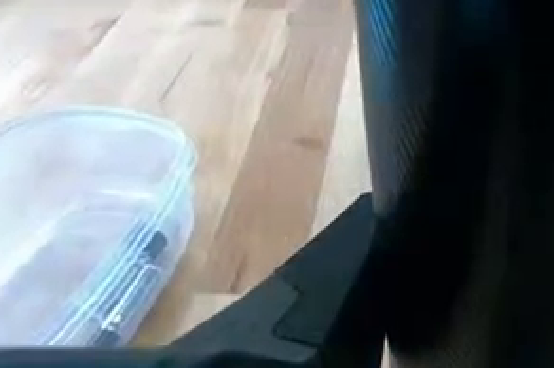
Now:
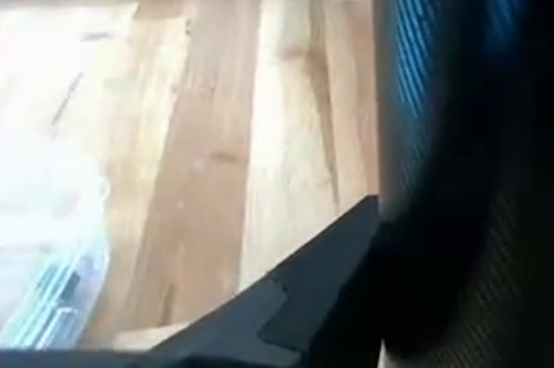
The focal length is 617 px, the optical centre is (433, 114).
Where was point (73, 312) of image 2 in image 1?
[156, 270]
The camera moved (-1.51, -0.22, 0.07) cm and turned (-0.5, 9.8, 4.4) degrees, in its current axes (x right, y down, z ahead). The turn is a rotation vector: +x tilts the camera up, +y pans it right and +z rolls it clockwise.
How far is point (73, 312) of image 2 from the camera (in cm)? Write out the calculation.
Match in image 1: (156, 270)
Lens distortion: small
With the camera's turn undone = (156, 270) rotated by (0.5, -9.8, -4.4) degrees = (33, 306)
Disparity in x = 33 − 73 = -40 px
Pixels from centre = 33 − 433 = -400 px
Depth = (focal length × move right − pixels from centre × move ahead) ÷ disparity = (617 × (-1.51) − (-400) × 0.07) ÷ (-40) = (-931.67 − (-28)) ÷ (-40) = -903.67 ÷ (-40) = 22.6 cm
